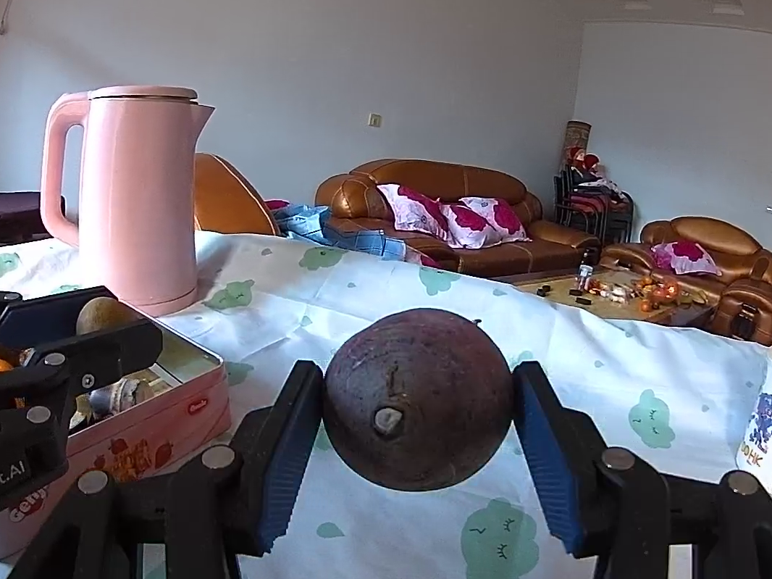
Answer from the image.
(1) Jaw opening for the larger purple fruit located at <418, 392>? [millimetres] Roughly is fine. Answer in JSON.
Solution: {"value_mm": 47}
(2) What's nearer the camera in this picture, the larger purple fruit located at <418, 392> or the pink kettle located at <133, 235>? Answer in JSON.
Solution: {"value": "larger purple fruit"}
